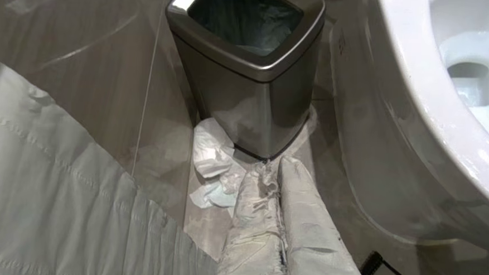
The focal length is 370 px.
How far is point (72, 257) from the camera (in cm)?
18.9
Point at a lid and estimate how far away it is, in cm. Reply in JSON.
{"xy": [251, 25], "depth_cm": 66.8}
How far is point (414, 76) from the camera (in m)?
0.352
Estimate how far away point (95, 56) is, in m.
0.397
